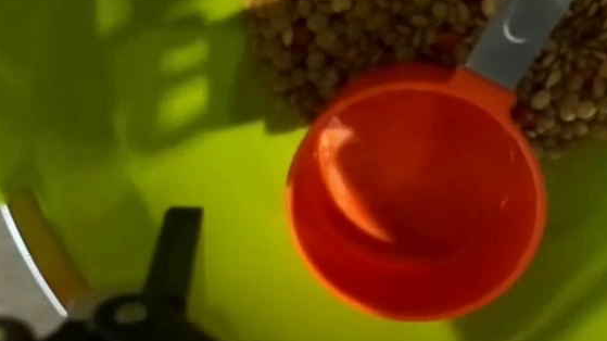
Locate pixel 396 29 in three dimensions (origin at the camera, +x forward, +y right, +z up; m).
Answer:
(0.209, 0.024, 0.037)

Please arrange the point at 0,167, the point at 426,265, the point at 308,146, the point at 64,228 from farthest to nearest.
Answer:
1. the point at 426,265
2. the point at 308,146
3. the point at 64,228
4. the point at 0,167

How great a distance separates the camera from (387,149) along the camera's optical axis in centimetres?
21.6

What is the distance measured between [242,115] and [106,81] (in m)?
0.04

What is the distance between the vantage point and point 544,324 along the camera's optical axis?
0.21 metres

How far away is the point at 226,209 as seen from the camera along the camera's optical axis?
214mm

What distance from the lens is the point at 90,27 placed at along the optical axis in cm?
17.6

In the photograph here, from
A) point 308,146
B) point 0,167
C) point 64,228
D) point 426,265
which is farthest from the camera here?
point 426,265

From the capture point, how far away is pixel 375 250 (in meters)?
0.22

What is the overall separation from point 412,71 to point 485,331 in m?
0.07

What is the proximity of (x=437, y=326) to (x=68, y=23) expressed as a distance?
0.410 feet

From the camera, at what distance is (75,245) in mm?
173

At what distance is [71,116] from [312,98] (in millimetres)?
69

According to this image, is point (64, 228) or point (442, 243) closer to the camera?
point (64, 228)

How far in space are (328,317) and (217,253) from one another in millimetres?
35

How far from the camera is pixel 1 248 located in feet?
0.88

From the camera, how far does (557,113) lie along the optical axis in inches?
8.54

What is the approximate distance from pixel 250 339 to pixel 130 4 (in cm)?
9.0

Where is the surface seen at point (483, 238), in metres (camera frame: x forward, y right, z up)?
(0.210, 0.047, -0.018)

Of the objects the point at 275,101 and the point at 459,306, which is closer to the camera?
the point at 459,306

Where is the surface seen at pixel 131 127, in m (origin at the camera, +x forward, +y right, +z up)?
(0.195, -0.042, 0.011)

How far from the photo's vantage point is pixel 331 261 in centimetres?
20.9

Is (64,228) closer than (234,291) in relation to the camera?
Yes
